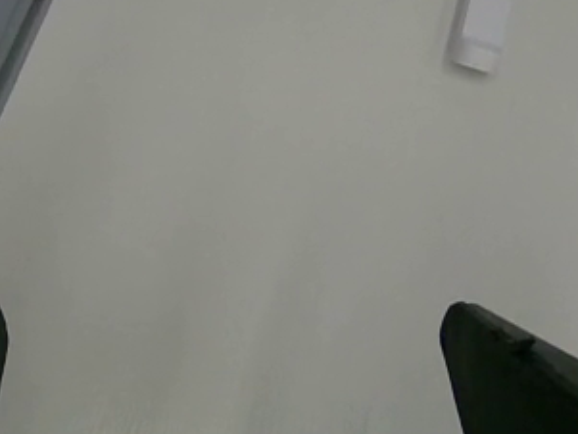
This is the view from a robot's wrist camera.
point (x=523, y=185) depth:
19.9 inches
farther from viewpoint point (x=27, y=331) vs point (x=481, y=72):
Point (x=481, y=72)
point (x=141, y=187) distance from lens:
19.2 inches
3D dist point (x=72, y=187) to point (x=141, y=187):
1.8 inches
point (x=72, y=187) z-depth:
19.1 inches
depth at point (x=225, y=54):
20.7 inches
